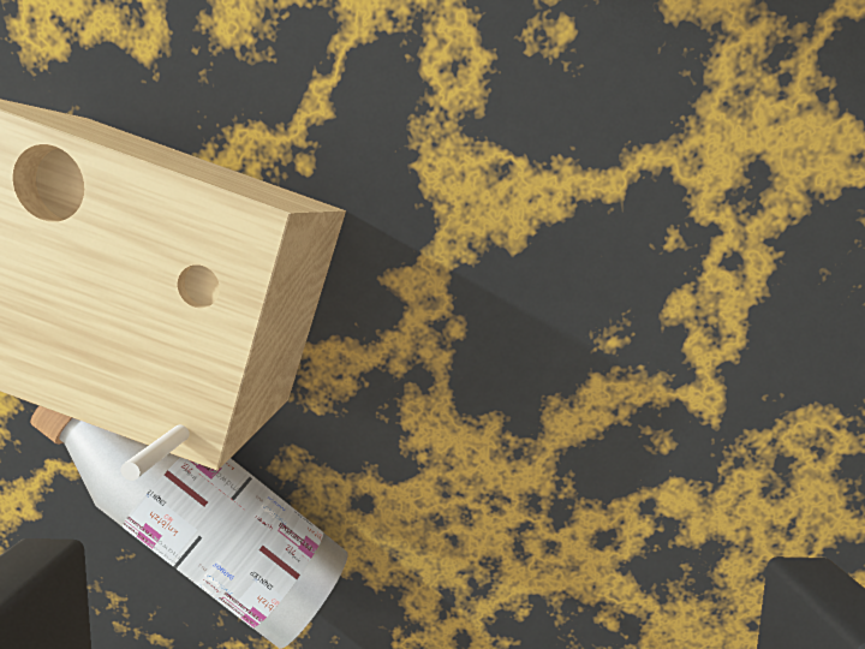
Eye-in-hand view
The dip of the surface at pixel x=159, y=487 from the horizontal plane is 31°.
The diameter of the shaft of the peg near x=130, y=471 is 0.6 cm.
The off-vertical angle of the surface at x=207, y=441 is 90°.
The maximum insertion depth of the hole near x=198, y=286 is 0.5 cm.
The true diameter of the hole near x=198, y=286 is 1.4 cm.
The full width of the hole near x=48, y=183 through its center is 2.4 cm.
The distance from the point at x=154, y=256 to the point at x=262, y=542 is 12.9 cm.
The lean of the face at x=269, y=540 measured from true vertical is 35°.
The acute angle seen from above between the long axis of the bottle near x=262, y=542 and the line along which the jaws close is 39°.
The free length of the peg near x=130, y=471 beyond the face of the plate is 2.9 cm.
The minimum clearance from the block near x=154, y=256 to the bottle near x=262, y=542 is 1.1 cm.
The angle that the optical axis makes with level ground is 77°.
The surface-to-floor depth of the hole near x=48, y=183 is 1.0 cm.
